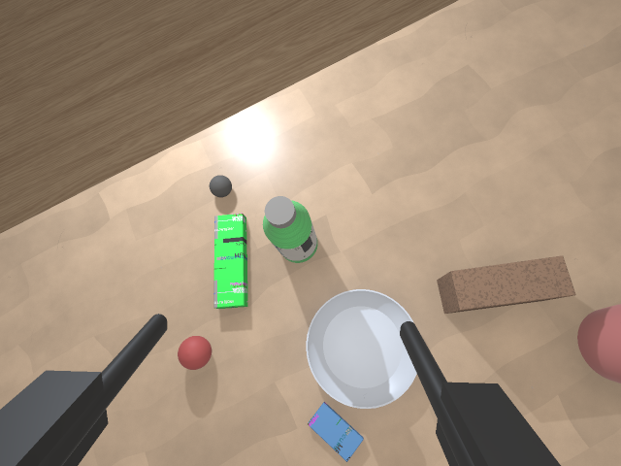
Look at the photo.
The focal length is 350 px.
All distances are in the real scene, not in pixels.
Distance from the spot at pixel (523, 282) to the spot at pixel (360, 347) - 0.194 m
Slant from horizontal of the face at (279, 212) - 0 degrees
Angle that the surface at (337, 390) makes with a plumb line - 49 degrees
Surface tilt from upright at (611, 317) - 3 degrees
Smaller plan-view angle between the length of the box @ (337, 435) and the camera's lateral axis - 40 degrees
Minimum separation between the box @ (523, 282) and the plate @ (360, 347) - 0.041 m
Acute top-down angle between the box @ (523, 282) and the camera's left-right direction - 7 degrees
